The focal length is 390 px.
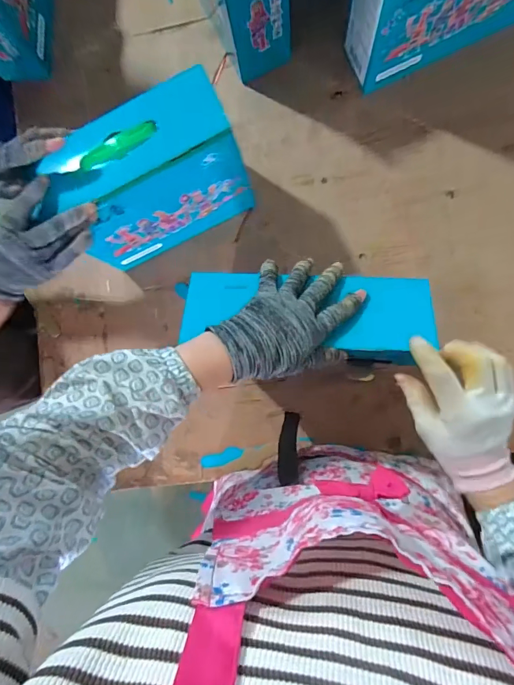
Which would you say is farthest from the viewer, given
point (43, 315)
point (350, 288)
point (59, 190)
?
point (43, 315)

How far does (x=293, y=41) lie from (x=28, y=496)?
2.465 feet

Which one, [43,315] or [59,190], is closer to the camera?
[59,190]

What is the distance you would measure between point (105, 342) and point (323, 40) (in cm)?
62.6

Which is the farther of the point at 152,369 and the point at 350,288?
the point at 350,288

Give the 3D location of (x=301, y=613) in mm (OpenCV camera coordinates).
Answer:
(24, 147, 213)

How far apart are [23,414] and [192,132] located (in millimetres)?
367

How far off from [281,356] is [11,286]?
1.162ft

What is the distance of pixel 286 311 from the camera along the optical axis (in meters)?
0.380

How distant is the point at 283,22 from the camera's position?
609 millimetres

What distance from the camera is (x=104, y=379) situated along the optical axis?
0.315 metres

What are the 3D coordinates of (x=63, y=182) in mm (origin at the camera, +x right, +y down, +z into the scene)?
(-238, -196, 481)

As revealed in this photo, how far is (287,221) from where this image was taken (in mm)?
674

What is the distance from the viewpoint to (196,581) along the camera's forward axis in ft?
0.735

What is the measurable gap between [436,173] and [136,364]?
58.7 cm

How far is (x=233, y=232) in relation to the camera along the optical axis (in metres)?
0.680

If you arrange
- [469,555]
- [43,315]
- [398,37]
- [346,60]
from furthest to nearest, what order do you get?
[43,315] > [346,60] > [398,37] > [469,555]

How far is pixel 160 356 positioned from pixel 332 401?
0.401 m

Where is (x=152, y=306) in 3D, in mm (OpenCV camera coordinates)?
(-186, -64, 697)

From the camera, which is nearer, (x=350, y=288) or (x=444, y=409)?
(x=444, y=409)

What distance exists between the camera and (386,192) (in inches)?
25.88

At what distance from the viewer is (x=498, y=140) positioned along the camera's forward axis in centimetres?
66.6

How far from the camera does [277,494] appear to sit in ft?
1.219
